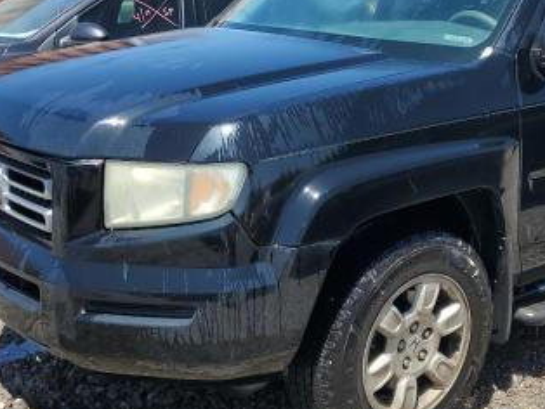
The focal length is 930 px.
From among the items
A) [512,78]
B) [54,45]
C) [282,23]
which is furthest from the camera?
[54,45]

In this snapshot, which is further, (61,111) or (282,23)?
(282,23)

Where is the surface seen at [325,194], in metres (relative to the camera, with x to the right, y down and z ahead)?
(0.16, -0.03, 2.74)

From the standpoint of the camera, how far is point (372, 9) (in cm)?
381

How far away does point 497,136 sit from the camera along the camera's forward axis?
3.19m

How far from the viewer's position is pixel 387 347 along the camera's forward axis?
3.09 m

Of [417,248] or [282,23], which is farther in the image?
[282,23]

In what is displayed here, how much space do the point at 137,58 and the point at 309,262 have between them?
114 centimetres

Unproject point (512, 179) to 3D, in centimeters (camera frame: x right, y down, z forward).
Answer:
(86, -9, 324)

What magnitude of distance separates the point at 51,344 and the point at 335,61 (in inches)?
52.1

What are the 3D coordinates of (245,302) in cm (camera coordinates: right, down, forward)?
(-8, 28, 271)

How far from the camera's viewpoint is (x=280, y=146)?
8.97 ft

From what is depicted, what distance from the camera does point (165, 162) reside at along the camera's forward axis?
2712 millimetres

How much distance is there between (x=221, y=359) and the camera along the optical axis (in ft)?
9.09

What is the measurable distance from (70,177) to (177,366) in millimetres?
640

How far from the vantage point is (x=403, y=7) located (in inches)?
147

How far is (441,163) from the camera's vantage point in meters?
3.00

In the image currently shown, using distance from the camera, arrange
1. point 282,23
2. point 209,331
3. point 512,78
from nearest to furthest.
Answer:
1. point 209,331
2. point 512,78
3. point 282,23

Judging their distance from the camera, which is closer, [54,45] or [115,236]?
[115,236]

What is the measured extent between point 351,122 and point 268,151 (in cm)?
32

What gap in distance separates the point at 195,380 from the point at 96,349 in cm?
31

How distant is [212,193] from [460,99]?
962 millimetres

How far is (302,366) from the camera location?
299cm
